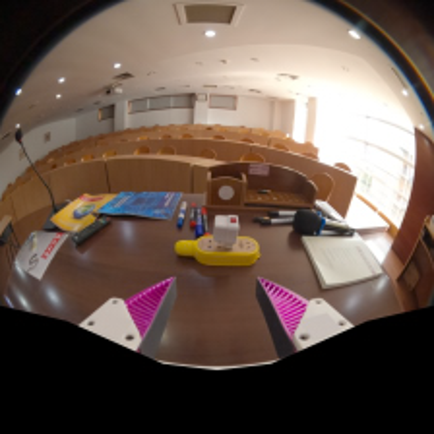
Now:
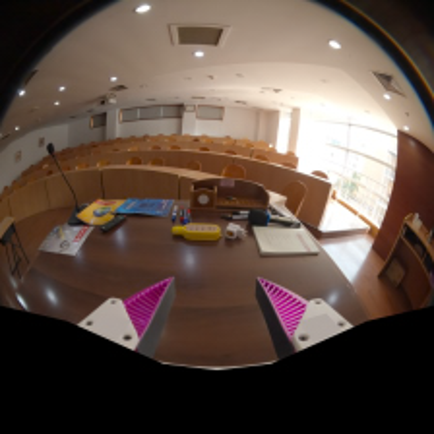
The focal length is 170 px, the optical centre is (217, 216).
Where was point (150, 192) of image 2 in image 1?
[158, 184]
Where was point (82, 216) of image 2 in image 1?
[58, 218]
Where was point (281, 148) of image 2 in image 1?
[299, 138]
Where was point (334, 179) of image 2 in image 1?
[355, 172]
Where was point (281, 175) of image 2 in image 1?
[305, 165]
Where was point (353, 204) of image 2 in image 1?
[373, 200]
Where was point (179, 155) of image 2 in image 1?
[191, 144]
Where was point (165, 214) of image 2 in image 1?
[168, 214]
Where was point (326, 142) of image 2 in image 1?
[344, 134]
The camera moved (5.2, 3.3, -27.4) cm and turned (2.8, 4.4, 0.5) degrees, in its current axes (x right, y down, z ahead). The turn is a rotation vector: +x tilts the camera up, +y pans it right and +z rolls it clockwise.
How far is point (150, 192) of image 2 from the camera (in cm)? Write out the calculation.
In image 1: (158, 184)
Lens distortion: too large to triangulate
Depth: about 232.3 cm
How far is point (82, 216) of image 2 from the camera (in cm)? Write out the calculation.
In image 1: (58, 218)
Lens distortion: too large to triangulate
Depth: about 62.4 cm
